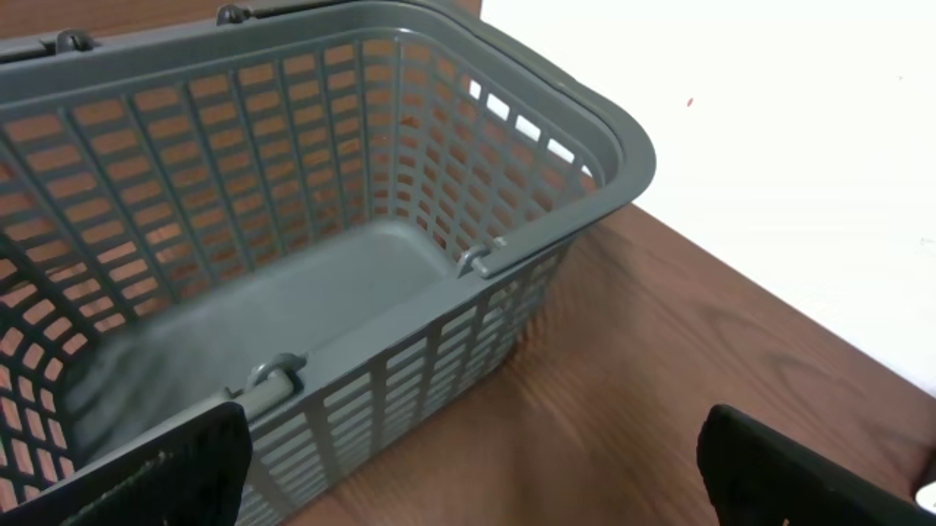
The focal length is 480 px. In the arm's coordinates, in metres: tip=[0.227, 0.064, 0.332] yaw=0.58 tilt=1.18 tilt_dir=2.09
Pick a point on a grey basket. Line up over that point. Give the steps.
Grey basket: pixel (366, 146)
Where the gripper would land: below the image
Gap right in the image ≈ -0.078 m
Gap up in the image ≈ 0.375 m
Image right, in the arm's axes = (cos(yaw), sin(yaw)) = (cos(0.58), sin(0.58)) = (0.836, 0.548)
Image up, in the arm's axes = (-sin(yaw), cos(yaw)) = (-0.548, 0.836)
Move = gap right * image right + gap up * image up = -0.078 * (0.836, 0.548) + 0.375 * (-0.548, 0.836) = (-0.271, 0.271) m
Goal = tip + move = (0.227, 0.064) + (-0.271, 0.271) = (-0.044, 0.335) m
Distance to move = sqrt((-0.271)^2 + 0.271^2) = 0.383 m
Lined up before moving (within 0.02 m)? 0.383 >= 0.02, so no
